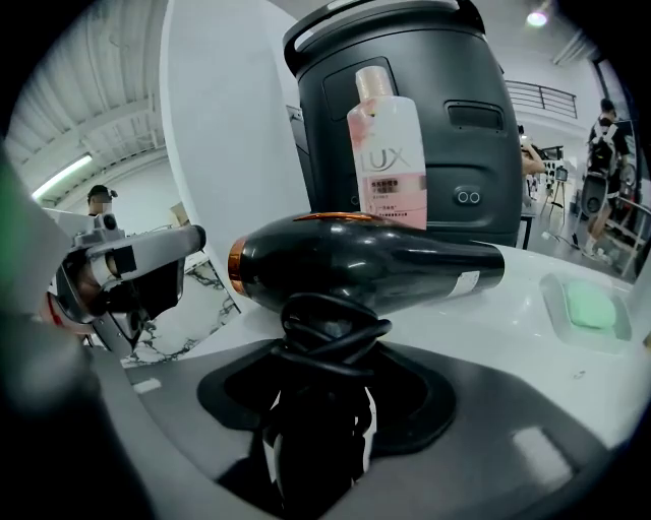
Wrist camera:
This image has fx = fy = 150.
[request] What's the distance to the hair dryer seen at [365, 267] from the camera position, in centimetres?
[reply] 10 centimetres
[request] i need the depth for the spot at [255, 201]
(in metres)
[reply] 0.27 metres
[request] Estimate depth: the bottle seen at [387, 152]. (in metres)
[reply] 0.11 metres
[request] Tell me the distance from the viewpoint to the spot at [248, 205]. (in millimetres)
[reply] 261 millimetres
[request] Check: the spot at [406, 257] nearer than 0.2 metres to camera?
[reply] yes
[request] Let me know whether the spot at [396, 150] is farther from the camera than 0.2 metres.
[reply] no
